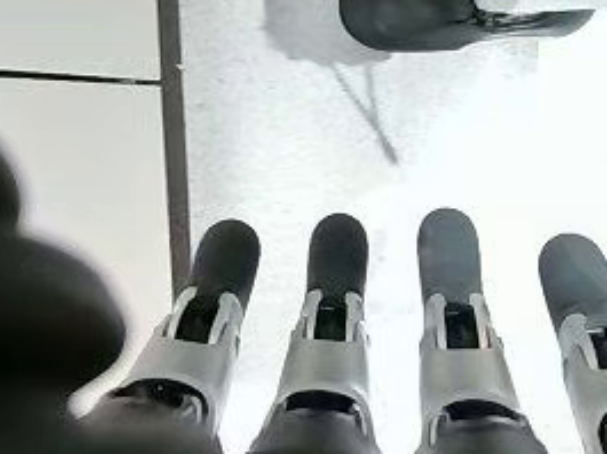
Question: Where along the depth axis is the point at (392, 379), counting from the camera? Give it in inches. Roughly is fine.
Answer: 24

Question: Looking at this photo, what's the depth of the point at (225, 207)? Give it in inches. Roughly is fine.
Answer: 23

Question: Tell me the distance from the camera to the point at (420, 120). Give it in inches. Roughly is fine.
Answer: 22

